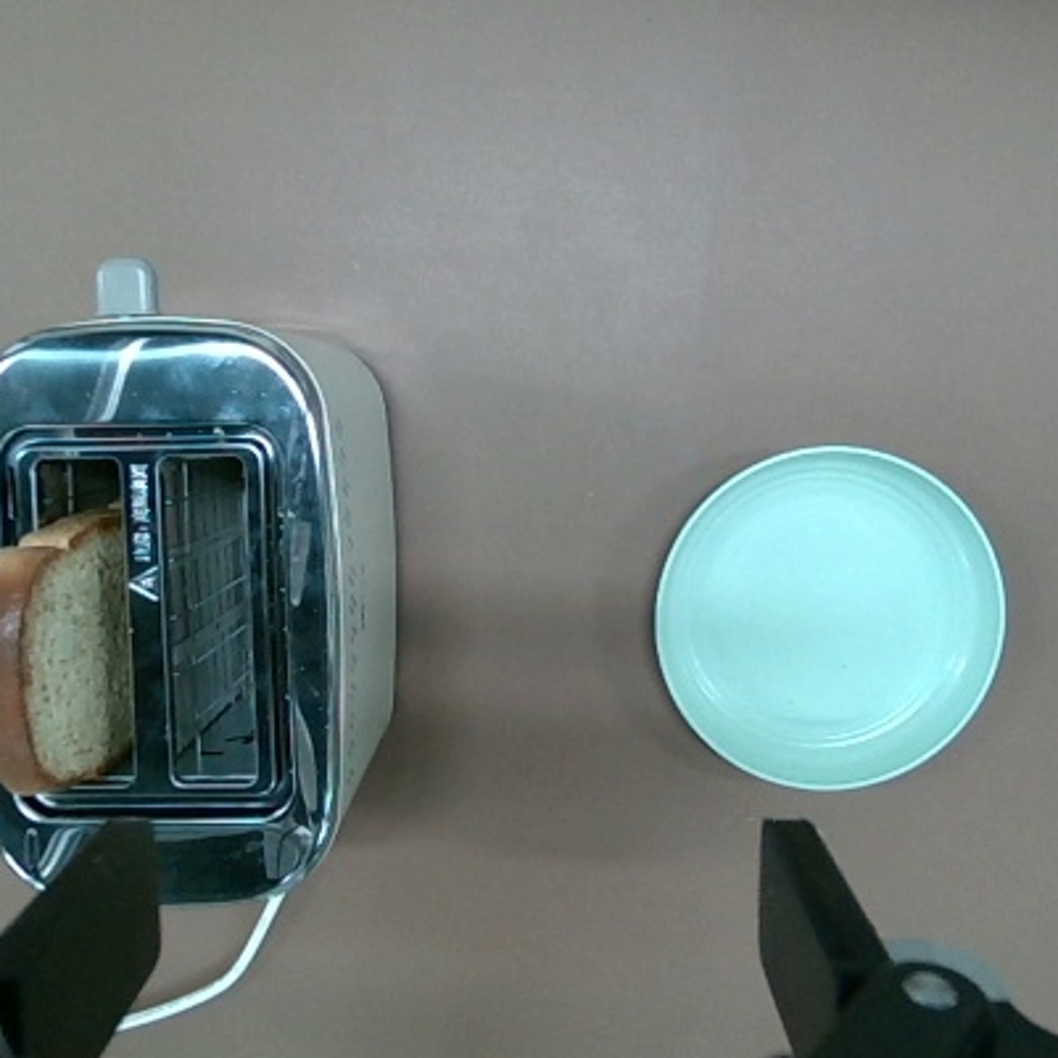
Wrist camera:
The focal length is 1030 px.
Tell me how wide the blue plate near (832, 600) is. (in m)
0.198 m.
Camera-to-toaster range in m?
0.412 m.
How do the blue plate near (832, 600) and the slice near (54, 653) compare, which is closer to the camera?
The slice.
